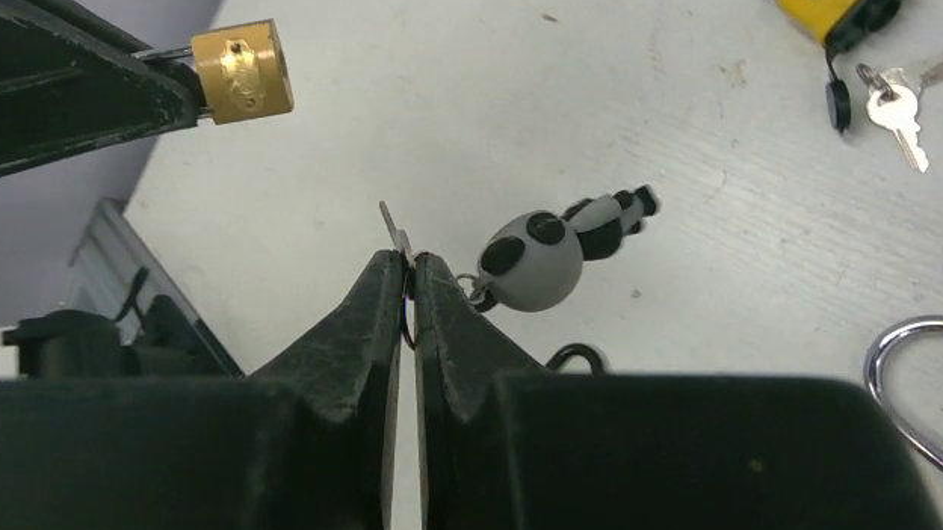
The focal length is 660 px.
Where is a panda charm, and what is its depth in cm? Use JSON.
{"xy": [538, 251], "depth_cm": 16.7}
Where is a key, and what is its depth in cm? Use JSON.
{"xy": [893, 112], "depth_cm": 29.2}
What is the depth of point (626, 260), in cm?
35.5
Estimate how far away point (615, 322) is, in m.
0.351
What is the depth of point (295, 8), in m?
0.600
